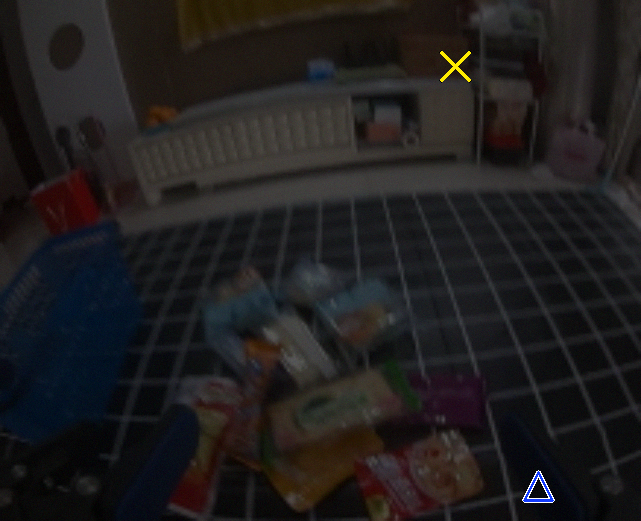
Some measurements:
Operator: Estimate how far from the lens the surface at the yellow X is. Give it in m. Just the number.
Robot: 1.38
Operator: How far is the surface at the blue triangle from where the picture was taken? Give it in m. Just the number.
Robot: 0.07
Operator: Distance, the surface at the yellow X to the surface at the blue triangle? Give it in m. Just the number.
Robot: 1.71
